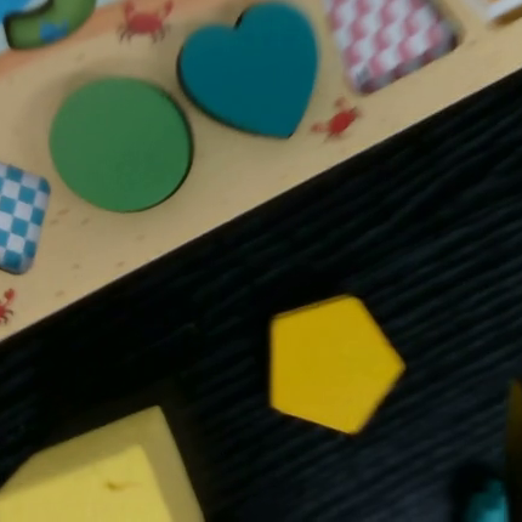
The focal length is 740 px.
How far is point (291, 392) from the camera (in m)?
0.195
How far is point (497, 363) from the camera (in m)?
0.216
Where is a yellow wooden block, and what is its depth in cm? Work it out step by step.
Pixel: (336, 364)
Edges: (337, 298), (337, 429)
Size in the image = 429 - 298 = 131 px
Real size ~ 3.4 cm
Depth = focal length * real size / size in the image = 740 * 3.4 / 131 = 19.2 cm
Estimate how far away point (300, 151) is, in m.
0.211
